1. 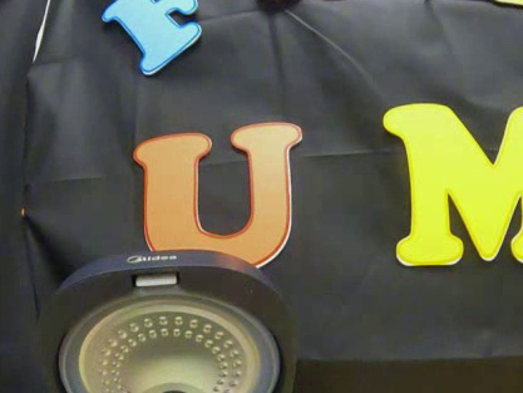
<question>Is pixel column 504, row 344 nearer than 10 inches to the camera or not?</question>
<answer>no</answer>
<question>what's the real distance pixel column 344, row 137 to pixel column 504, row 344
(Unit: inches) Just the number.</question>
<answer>18.5</answer>
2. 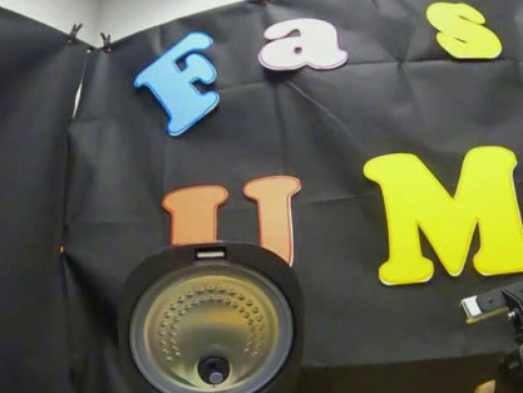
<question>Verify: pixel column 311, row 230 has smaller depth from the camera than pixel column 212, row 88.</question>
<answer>yes</answer>
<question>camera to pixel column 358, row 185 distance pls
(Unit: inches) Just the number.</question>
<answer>32.0</answer>
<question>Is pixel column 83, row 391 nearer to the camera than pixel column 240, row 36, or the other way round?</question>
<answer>pixel column 83, row 391</answer>
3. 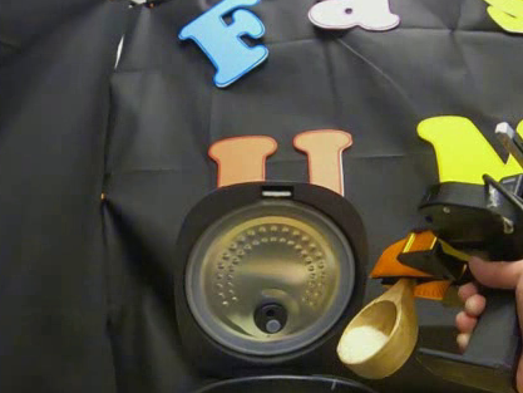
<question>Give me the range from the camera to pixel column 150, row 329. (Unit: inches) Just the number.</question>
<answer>33.5</answer>
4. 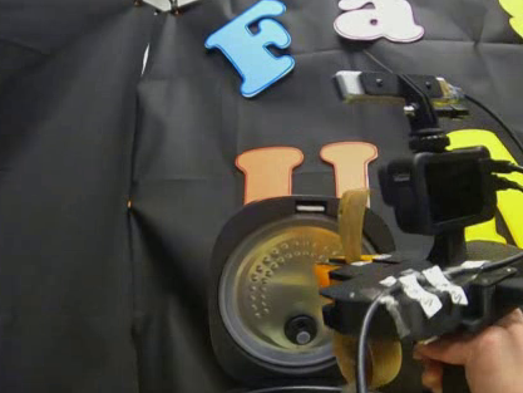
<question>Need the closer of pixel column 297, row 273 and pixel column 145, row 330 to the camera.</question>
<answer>pixel column 297, row 273</answer>
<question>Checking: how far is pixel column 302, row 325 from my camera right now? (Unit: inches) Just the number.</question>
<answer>17.9</answer>
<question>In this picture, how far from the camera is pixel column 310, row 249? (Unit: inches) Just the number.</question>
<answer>17.3</answer>
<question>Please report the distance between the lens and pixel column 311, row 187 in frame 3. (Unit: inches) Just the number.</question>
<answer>16.4</answer>
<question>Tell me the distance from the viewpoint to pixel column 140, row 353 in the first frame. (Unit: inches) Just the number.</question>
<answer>11.9</answer>
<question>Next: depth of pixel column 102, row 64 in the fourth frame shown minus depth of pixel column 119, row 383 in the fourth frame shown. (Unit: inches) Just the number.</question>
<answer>6.4</answer>
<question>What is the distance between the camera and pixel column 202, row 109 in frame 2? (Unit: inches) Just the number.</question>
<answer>39.7</answer>
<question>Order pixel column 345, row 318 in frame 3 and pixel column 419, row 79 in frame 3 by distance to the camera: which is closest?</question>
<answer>pixel column 345, row 318 in frame 3</answer>
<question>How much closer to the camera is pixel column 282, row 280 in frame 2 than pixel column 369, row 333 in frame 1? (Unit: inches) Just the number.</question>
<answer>6.3</answer>
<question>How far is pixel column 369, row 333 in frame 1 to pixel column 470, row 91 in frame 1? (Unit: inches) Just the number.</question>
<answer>19.4</answer>
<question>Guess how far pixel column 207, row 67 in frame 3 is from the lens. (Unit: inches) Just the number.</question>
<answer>40.3</answer>
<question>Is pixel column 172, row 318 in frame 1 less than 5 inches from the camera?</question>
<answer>no</answer>
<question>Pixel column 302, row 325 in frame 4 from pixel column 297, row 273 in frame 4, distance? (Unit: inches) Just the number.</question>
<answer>3.0</answer>
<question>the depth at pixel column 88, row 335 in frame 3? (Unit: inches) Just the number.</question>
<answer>32.3</answer>
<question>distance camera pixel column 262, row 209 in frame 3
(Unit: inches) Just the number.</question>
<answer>16.4</answer>
